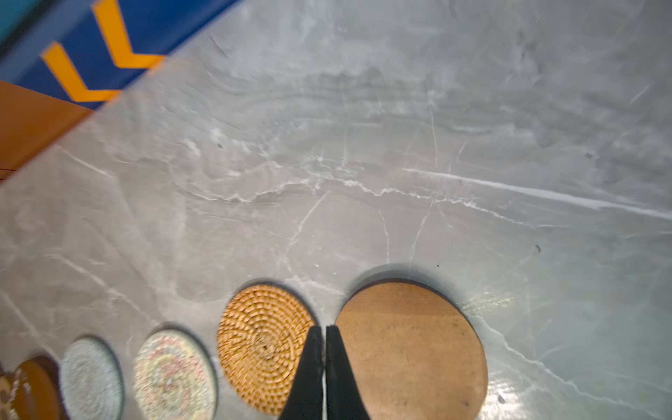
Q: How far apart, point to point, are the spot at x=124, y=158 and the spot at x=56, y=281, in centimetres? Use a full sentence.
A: The distance separating the spot at x=124, y=158 and the spot at x=56, y=281 is roughly 19.2 cm.
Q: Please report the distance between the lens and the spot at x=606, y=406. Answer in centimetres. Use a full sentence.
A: The range from the camera to the spot at x=606, y=406 is 14.8 cm.
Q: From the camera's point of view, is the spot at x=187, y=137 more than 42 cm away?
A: No.
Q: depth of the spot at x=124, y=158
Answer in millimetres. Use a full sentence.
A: Along the camera's viewing axis, the spot at x=124, y=158 is 276 mm out.
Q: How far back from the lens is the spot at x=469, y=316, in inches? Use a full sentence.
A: In camera coordinates, the spot at x=469, y=316 has a depth of 6.7 in.
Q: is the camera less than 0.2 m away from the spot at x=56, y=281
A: No.
